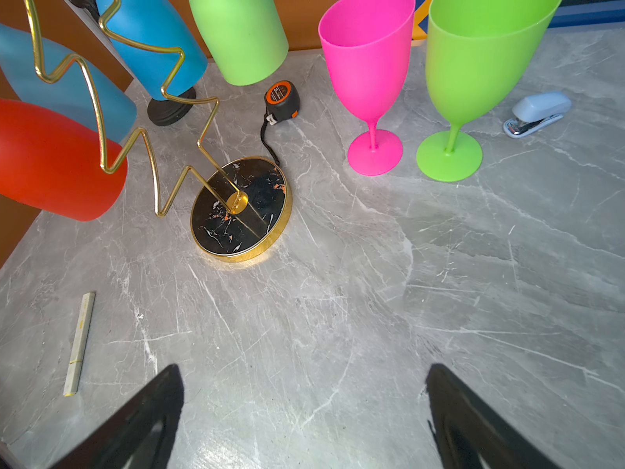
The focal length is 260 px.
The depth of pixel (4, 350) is 414 millimeters.
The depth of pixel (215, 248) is 353 millimeters.
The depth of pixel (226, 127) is 483 millimeters.
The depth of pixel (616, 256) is 252 millimeters.
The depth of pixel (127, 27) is 248 millimeters.
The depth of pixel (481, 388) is 240 millimeters.
